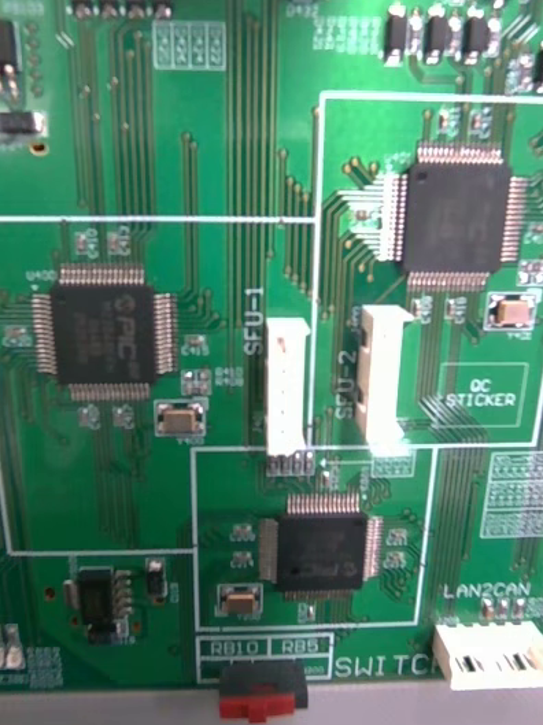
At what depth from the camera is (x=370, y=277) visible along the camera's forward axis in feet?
0.172

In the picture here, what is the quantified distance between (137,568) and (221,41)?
0.054m

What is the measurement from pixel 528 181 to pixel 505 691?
62 millimetres

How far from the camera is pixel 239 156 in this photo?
0.048 metres

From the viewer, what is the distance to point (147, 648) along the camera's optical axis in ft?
0.209

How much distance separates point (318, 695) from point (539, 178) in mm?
64

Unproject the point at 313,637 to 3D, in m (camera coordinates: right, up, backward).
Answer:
(0.005, -0.033, -0.065)

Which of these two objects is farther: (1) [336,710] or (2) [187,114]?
(1) [336,710]

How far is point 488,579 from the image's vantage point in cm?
6.4

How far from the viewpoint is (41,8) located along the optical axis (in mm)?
44

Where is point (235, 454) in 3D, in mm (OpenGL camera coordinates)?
(-4, -10, -57)

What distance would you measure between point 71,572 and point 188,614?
0.014m

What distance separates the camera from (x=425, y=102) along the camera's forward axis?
0.158 feet

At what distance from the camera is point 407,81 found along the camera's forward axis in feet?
0.156

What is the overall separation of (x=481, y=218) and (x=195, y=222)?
2.7 centimetres

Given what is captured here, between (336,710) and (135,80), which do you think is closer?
(135,80)

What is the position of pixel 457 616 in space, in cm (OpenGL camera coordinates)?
(2.2, -3.0, -6.5)

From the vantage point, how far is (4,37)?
4.4 cm

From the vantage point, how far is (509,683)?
0.202 feet
